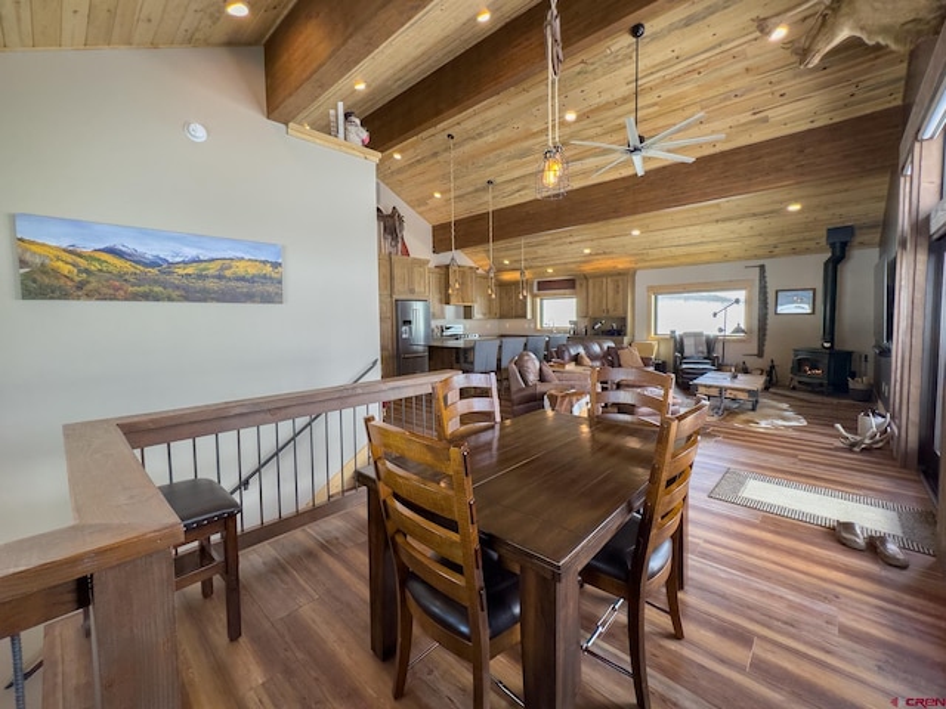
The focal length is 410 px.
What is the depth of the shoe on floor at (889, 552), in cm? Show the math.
Edges: (873, 535), (905, 569)
Actual size ~ 25.4 cm
Size in pixels = sqrt((905 - 873)**2 + (569 - 535)**2) = 47 px
Distance from the camera = focal length * actual size / size in pixels = 410 * 25.4 / 47 = 221.6 cm
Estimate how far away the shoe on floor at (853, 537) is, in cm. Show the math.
Edges: (835, 537), (866, 537)
Actual size ~ 18.4 cm
Size in pixels = 866 - 835 = 31 px
Distance from the camera = focal length * actual size / size in pixels = 410 * 18.4 / 31 = 243.4 cm
